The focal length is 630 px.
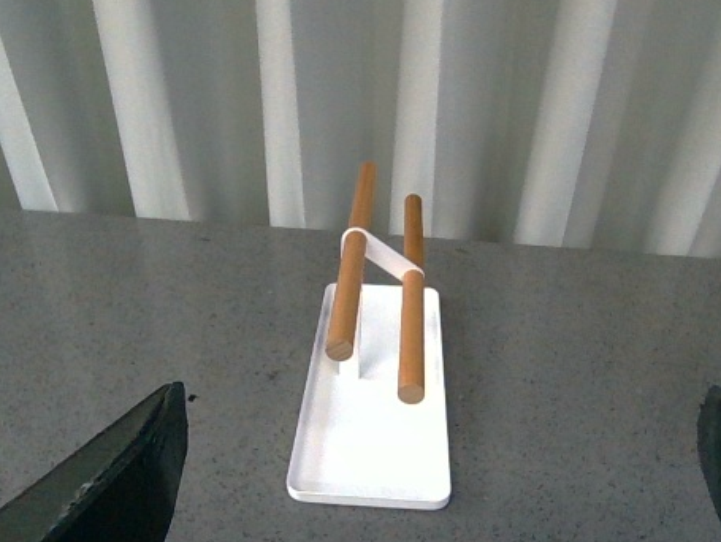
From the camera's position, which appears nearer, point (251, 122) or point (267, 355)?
point (267, 355)

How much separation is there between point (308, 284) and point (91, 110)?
0.323m

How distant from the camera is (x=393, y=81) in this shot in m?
0.642

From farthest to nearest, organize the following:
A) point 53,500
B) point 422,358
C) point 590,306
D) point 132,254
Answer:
point 132,254 → point 590,306 → point 422,358 → point 53,500

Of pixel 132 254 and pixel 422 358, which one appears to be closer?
pixel 422 358

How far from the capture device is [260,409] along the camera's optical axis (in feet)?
1.585

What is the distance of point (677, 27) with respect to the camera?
0.600 meters

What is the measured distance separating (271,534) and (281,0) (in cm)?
45.1

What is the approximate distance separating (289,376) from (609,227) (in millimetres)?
428

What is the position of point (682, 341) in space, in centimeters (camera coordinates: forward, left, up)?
(57.1, -29.6, -6.5)

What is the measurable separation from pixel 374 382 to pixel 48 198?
0.468 metres

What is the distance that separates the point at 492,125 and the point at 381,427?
0.353m

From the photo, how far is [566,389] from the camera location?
511 mm

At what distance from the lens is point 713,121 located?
0.627m

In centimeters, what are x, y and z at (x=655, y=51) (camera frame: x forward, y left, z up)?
(60.8, -28.8, 21.4)

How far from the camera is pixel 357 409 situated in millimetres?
480

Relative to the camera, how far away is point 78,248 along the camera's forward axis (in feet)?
2.266

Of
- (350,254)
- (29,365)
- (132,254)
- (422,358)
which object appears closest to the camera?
(422,358)

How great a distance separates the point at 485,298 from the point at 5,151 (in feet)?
1.794

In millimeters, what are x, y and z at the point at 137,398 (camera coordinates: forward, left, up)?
(492, 173, -99)

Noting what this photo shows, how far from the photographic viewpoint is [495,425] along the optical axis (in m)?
0.474

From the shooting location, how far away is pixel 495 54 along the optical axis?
611 millimetres

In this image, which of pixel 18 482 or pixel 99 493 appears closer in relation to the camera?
pixel 99 493
